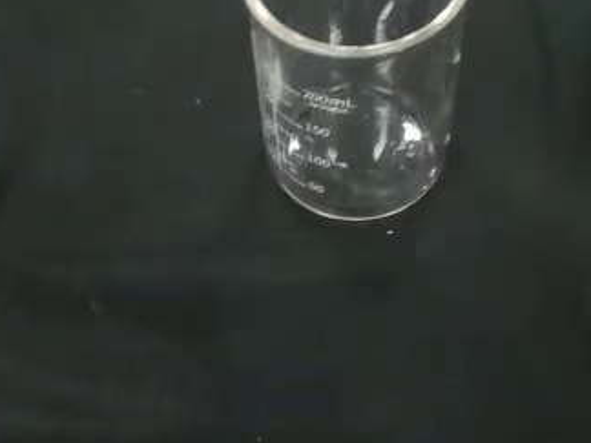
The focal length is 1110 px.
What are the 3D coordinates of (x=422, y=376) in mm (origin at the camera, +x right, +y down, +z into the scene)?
(40, 48, 350)

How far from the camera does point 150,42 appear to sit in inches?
16.58

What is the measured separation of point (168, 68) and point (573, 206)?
0.156 metres

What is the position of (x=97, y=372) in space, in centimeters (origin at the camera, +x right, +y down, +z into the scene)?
(-6.1, 4.7, 35.5)

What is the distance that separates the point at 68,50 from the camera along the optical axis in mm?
421

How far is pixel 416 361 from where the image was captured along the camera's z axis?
353mm

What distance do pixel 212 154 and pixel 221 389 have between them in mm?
88

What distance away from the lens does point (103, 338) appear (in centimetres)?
36.0

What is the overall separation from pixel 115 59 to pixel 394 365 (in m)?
0.159

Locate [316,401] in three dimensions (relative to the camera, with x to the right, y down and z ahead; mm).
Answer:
(7, 55, 347)

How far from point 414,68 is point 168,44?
0.138m

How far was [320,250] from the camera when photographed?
37.4 cm

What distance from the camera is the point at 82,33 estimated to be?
0.425 metres

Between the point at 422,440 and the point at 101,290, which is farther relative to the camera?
the point at 101,290

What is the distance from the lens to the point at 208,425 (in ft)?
1.131

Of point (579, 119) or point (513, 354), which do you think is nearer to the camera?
point (513, 354)

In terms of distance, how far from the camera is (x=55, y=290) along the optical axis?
36.9 cm

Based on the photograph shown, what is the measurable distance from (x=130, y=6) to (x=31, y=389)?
15.7 cm

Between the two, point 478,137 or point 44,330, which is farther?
point 478,137

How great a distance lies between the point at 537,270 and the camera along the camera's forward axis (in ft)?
1.206

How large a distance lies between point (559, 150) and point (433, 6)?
0.084 metres
